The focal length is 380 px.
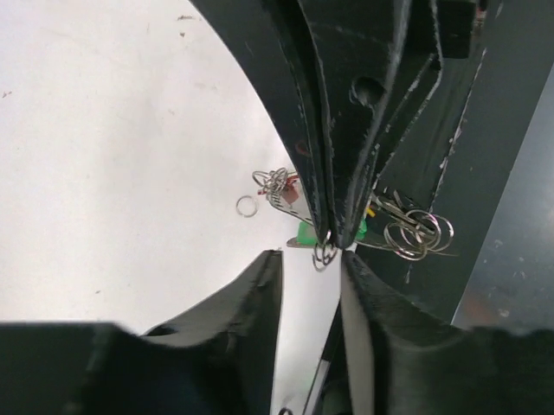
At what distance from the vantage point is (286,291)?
0.42 metres

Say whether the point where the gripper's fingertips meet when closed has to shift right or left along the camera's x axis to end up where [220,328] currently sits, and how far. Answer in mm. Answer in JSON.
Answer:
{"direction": "left", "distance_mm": 25}

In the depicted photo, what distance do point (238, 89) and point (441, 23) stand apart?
31.6 cm

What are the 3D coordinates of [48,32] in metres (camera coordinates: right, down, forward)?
(-0.234, -0.181, 0.410)

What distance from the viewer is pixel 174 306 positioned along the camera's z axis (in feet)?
1.47

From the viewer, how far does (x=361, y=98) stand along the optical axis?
8.6 cm

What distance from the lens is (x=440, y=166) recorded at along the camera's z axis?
1.233 ft

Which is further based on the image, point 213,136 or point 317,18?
point 213,136

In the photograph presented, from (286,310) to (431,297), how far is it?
163mm

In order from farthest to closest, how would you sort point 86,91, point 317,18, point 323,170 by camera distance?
point 86,91
point 323,170
point 317,18

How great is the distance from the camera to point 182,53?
39.4 cm

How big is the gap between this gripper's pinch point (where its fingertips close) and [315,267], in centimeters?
26.9

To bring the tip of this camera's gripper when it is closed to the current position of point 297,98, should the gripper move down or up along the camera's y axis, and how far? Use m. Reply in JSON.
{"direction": "up", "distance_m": 0.047}

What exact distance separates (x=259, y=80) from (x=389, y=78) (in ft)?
0.11

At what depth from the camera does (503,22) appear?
1.122 ft

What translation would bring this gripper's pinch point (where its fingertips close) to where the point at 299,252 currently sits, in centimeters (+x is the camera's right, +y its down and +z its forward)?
(1.1, 2.9, 26.4)

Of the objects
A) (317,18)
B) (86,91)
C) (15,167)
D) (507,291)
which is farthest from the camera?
(15,167)

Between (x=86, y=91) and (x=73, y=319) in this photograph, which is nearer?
(x=86, y=91)

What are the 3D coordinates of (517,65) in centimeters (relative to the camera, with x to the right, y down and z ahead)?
(23.7, -14.1, 34.7)

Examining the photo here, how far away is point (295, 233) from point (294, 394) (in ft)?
0.66

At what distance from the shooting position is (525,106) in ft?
1.16

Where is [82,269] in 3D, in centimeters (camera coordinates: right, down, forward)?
(-22.4, 7.2, 45.7)

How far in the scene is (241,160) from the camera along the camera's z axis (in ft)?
1.32

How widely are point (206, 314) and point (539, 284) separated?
42.7 centimetres

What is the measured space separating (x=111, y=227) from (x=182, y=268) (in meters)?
0.09

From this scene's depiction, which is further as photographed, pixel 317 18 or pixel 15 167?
pixel 15 167

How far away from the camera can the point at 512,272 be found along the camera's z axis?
1.257ft
